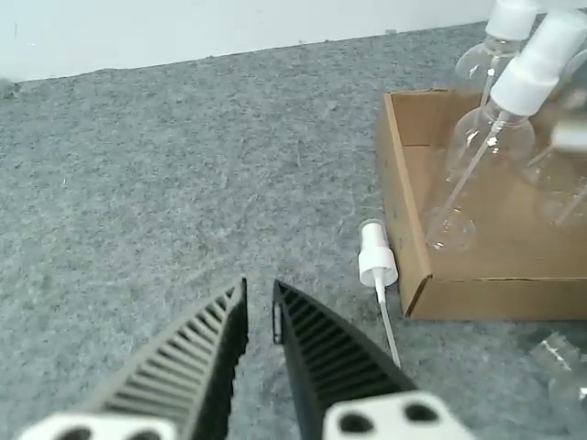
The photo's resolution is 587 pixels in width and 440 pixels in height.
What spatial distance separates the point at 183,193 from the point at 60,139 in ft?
0.46

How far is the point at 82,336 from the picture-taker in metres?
0.25

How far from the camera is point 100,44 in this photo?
417 millimetres

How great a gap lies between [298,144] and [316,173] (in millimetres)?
39

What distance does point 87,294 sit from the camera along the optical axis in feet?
0.89

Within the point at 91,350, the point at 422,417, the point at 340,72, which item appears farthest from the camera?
the point at 340,72

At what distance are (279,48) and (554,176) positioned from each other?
0.976ft

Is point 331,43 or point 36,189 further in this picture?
point 331,43

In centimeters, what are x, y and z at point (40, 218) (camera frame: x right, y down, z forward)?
(-18.9, -0.4, 31.2)

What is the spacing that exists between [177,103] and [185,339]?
338mm

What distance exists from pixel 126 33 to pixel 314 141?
0.744 feet

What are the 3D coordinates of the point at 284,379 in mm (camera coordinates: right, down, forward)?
(-4, 87, 230)

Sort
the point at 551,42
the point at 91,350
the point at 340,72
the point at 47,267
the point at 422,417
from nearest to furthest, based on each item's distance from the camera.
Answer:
the point at 422,417, the point at 551,42, the point at 91,350, the point at 47,267, the point at 340,72

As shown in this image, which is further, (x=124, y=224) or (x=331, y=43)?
(x=331, y=43)

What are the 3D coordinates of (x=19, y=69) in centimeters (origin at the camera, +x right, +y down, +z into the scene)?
(-27.6, -15.6, 41.9)

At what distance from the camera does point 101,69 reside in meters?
0.43

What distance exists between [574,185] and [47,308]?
37.9 cm

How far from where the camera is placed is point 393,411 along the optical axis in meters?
0.07

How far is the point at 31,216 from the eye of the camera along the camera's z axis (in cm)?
31.4

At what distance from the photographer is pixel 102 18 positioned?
0.40 meters

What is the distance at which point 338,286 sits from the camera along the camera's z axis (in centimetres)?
26.6

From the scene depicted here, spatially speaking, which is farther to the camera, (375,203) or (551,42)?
(375,203)

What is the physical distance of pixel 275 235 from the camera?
29.3cm
